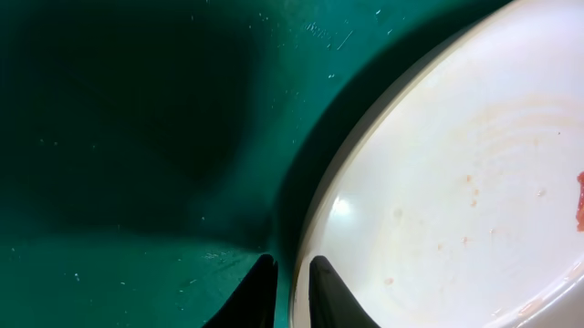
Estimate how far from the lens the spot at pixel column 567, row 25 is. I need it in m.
0.094 m
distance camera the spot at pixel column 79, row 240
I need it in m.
0.086 m
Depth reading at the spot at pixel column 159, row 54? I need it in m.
0.071 m
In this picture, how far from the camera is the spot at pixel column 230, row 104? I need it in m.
0.080 m
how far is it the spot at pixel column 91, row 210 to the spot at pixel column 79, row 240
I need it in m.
0.011 m
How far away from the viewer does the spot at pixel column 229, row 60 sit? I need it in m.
0.076 m
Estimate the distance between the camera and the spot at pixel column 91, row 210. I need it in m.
0.083 m
